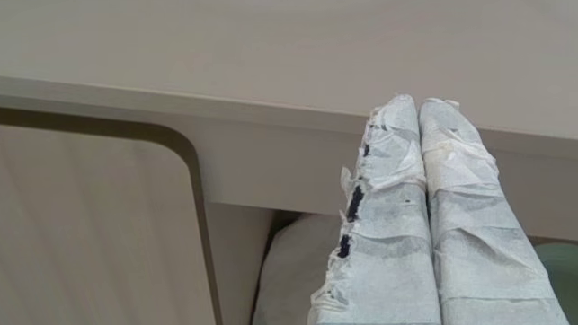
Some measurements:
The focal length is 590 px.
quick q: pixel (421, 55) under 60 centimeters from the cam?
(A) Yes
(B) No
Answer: A
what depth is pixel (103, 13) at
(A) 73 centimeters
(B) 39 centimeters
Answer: B
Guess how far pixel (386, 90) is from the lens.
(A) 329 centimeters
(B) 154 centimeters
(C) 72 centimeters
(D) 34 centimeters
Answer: D
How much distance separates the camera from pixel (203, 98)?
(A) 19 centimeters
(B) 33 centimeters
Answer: B
